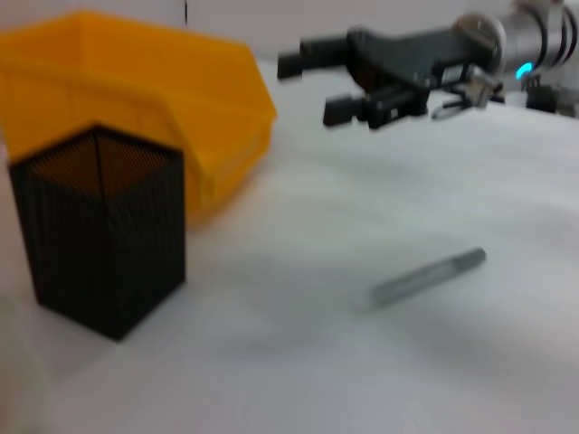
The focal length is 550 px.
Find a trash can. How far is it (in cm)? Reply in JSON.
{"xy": [109, 282], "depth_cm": 32.1}
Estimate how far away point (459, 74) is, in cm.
36.5
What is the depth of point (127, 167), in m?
0.369
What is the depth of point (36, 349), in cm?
33.8
